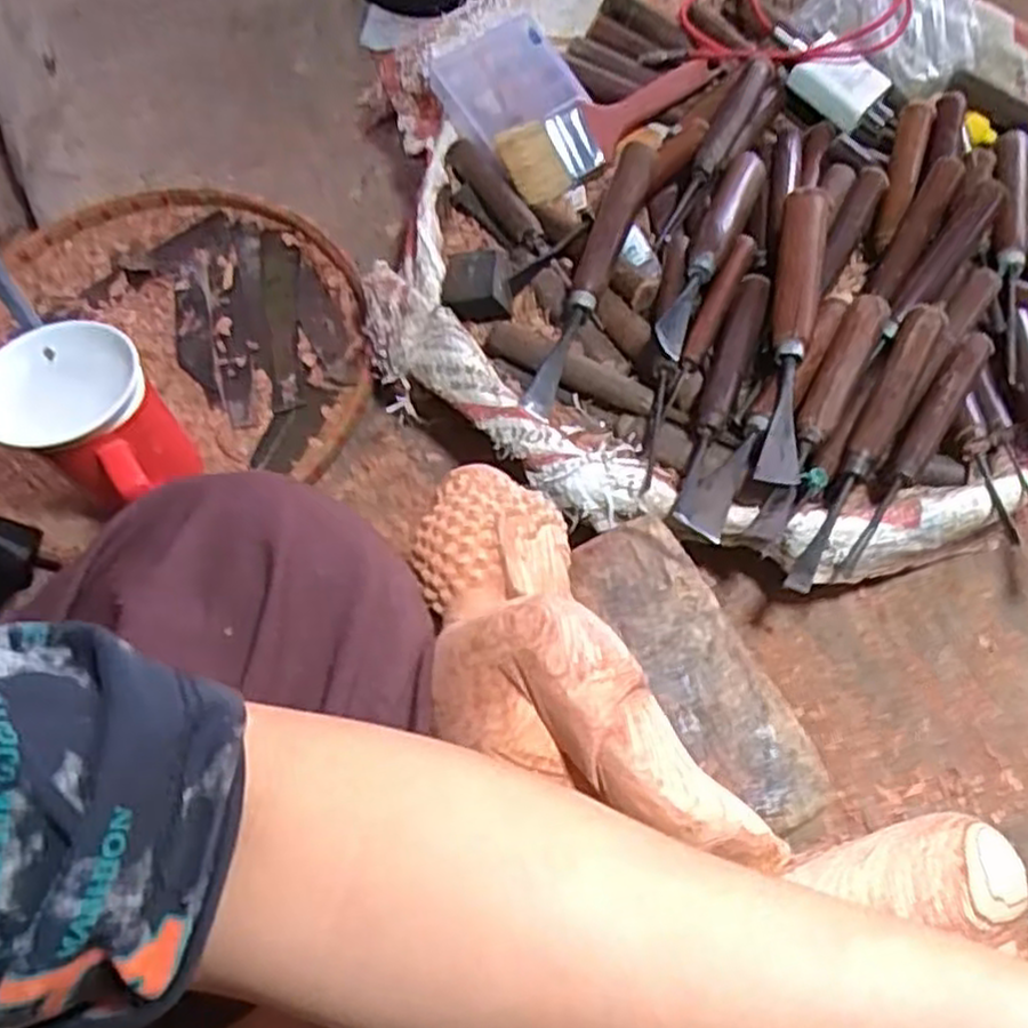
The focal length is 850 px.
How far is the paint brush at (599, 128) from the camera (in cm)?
58.8
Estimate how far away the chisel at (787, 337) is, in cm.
49.8
